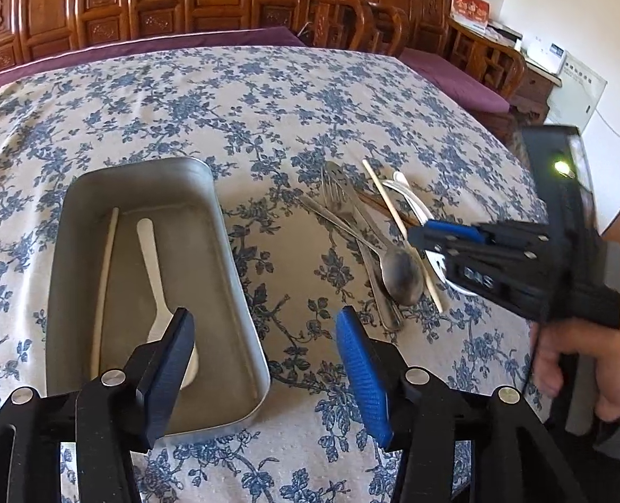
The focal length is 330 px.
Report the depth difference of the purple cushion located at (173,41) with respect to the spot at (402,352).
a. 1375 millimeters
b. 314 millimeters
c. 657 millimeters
c
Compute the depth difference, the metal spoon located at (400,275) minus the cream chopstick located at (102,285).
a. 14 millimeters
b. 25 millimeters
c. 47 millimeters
c
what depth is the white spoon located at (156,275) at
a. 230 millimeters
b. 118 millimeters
a
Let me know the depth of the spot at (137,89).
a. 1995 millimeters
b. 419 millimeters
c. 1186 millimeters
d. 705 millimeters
b
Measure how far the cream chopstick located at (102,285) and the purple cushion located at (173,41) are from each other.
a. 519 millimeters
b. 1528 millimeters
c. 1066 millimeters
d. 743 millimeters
c
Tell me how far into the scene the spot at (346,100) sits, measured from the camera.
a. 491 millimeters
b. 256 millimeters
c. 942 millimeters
a
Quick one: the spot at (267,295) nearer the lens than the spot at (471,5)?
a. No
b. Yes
b
